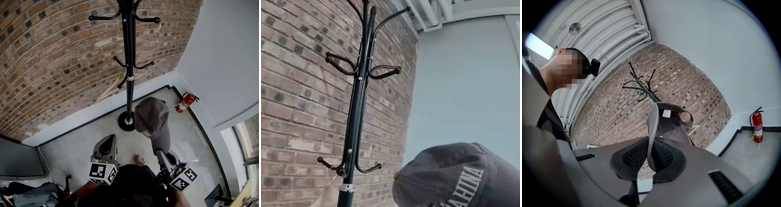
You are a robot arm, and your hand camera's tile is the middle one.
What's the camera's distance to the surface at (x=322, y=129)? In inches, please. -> Around 25.6 inches
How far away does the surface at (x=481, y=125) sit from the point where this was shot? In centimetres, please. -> Around 120.3 centimetres
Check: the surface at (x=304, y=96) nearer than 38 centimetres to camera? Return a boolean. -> False
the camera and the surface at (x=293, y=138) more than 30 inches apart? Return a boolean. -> False
